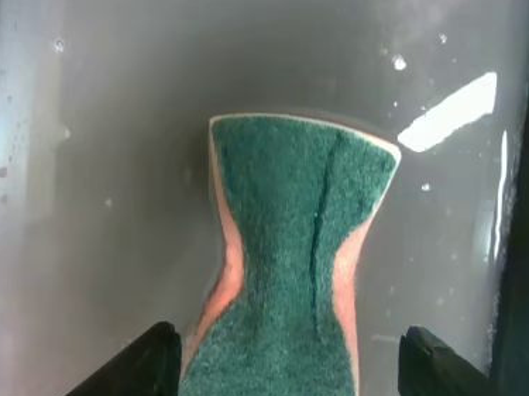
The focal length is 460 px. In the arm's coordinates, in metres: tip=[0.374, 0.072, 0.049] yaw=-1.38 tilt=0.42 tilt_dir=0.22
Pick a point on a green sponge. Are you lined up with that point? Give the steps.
Green sponge: pixel (296, 240)
Spot straight below the gripper: (287, 331)
Error right in the image ≈ 0.002 m
Error up in the image ≈ 0.021 m
Image right, in the arm's axes = (cos(yaw), sin(yaw)) = (cos(-1.38), sin(-1.38)) = (0.190, -0.982)
Image up, in the arm's axes = (-sin(yaw), cos(yaw)) = (0.982, 0.190)
Move = error right × image right + error up × image up = 0.002 × (0.190, -0.982) + 0.021 × (0.982, 0.190) = (0.021, 0.002) m
Goal = tip + move = (0.374, 0.072) + (0.021, 0.002) = (0.395, 0.074) m
Distance to move = √(0.021² + 0.002²) = 0.021 m
Lined up (within 0.02 m)? 0.021 ≥ 0.02, so no
